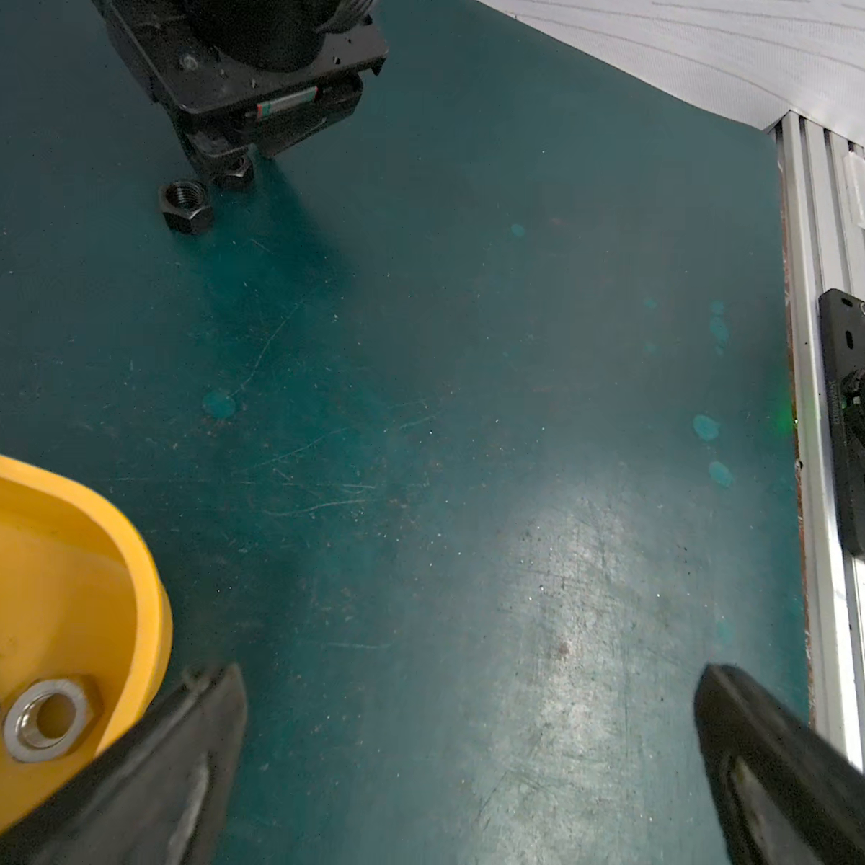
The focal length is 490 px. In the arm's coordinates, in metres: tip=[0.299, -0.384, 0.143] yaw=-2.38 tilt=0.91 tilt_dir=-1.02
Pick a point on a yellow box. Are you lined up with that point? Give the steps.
Yellow box: pixel (10, 480)
Where the gripper would land if lowered vertically: (390, 668)
Gap right in the image ~ -0.124 m
Gap up in the image ~ 0.049 m
Image right, in the arm's axes = (cos(yaw), sin(yaw)) = (cos(-2.38), sin(-2.38)) = (-0.724, -0.690)
Image up, in the arm's axes = (-sin(yaw), cos(yaw)) = (0.690, -0.724)
Move = gap right * image right + gap up * image up = -0.124 * (-0.724, -0.690) + 0.049 * (0.690, -0.724) = (0.124, 0.050) m
Target = tip + move = (0.299, -0.384) + (0.124, 0.050) = (0.423, -0.334) m
Length of the move = sqrt(0.124**2 + 0.050**2) = 0.134 m
Lined up (within 0.02 m)? 0.134 >= 0.02, so no
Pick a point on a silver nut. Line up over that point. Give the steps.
Silver nut: pixel (52, 719)
Where the gripper would land if lowered vertically: (390, 668)
Gap right in the image ~ -0.119 m
Gap up in the image ~ -0.015 m
Image right, in the arm's axes = (cos(yaw), sin(yaw)) = (cos(-2.38), sin(-2.38)) = (-0.724, -0.690)
Image up, in the arm's axes = (-sin(yaw), cos(yaw)) = (0.690, -0.724)
Move = gap right * image right + gap up * image up = -0.119 * (-0.724, -0.690) + (-0.015) * (0.690, -0.724) = (0.076, 0.093) m
Target = tip + move = (0.299, -0.384) + (0.076, 0.093) = (0.375, -0.291) m
Length of the move = sqrt(0.076**2 + 0.093**2) = 0.120 m
Lined up before moving (within 0.02 m)? 0.120 >= 0.02, so no
